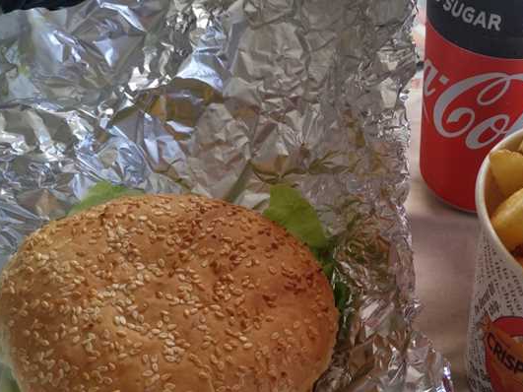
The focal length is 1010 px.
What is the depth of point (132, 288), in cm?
37.4
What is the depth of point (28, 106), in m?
0.471
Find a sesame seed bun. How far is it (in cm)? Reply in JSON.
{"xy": [161, 331], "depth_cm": 36.5}
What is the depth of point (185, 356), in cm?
36.1
